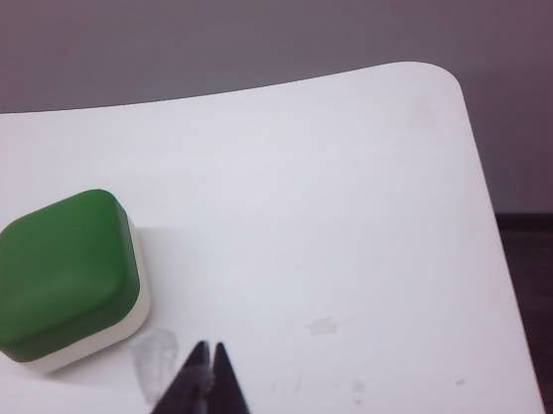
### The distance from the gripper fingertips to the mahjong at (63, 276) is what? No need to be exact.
19 centimeters

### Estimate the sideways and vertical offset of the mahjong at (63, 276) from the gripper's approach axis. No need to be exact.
left: 10 centimeters, down: 11 centimeters

